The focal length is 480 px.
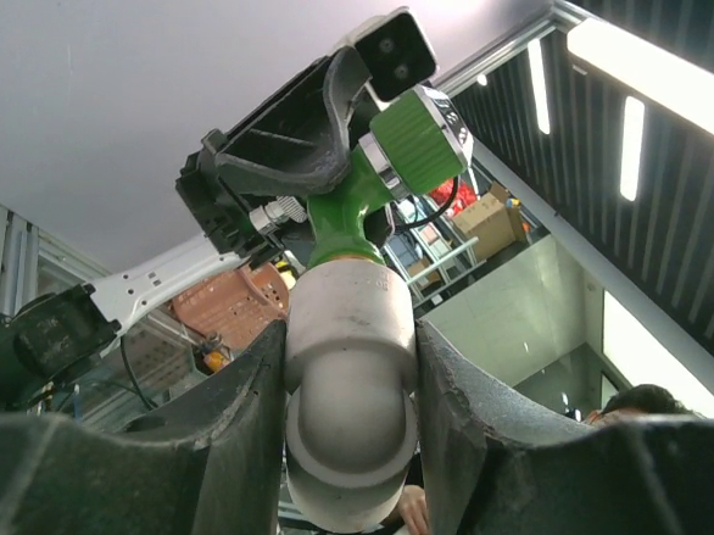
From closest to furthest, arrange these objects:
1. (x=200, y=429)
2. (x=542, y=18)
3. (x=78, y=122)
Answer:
(x=200, y=429), (x=78, y=122), (x=542, y=18)

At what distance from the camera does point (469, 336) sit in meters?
4.705

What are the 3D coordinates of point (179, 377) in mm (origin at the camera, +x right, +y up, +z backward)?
(-333, -207, -889)

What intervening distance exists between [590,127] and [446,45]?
3.107 metres

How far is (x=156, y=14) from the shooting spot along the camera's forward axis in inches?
24.02

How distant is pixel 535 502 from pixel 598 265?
184.88 inches

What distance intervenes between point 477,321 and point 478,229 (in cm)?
90.6

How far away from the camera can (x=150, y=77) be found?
661 mm

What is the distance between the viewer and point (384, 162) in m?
0.174

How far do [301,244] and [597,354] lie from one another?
5.202 metres

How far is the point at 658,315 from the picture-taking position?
3933 mm

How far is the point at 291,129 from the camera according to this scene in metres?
0.234

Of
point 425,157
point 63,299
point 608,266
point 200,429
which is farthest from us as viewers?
point 608,266

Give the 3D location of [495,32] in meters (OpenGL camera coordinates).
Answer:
(0.246, 0.418, -0.839)

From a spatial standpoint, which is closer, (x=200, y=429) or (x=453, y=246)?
(x=200, y=429)

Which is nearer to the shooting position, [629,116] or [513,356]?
[629,116]

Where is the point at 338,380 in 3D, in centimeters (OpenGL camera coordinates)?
(-0.5, -2.8, -11.7)

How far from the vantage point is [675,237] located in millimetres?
3278

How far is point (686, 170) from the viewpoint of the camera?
9.219 feet

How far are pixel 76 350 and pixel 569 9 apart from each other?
89.5cm

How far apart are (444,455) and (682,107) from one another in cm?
72.2

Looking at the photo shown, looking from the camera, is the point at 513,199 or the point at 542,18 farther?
the point at 513,199

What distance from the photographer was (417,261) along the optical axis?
4619mm
